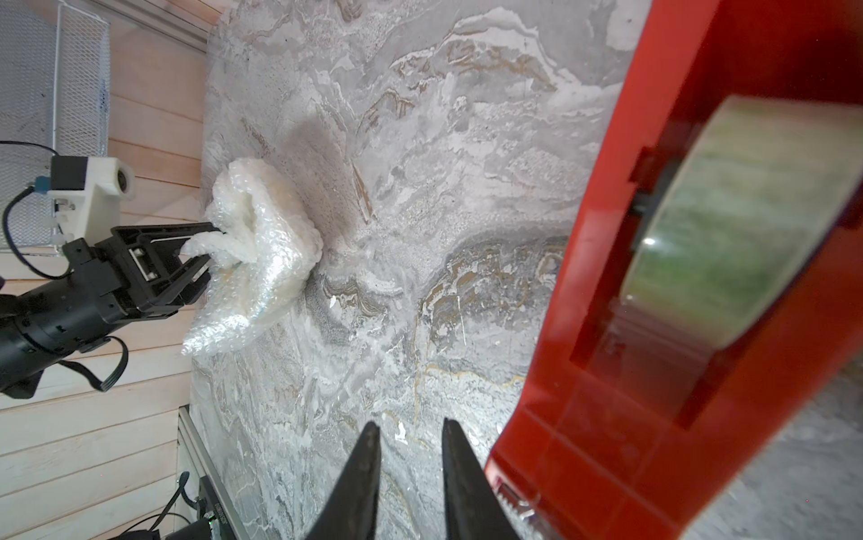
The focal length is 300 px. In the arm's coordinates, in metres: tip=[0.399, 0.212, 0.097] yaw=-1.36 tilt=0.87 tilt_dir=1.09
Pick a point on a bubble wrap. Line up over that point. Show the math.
Bubble wrap: pixel (268, 244)
Where the gripper would land: (524, 377)
Gap right in the picture ≈ -0.195 m
Gap up in the picture ≈ 0.074 m
Picture right, in the arm's axes = (cos(yaw), sin(yaw)) = (cos(-1.36), sin(-1.36)) = (0.209, -0.978)
Picture up, in the arm's axes = (-sin(yaw), cos(yaw)) = (0.978, 0.209)
Move = gap right · picture right + gap up · picture up = -0.195 · (0.209, -0.978) + 0.074 · (0.978, 0.209) = (0.032, 0.206) m
Target = tip + move = (0.399, 0.212) + (0.032, 0.206) = (0.431, 0.418) m
Distance to move = √(0.032² + 0.206²) = 0.208 m
Already lined up (within 0.02 m)? 0.208 ≥ 0.02, so no
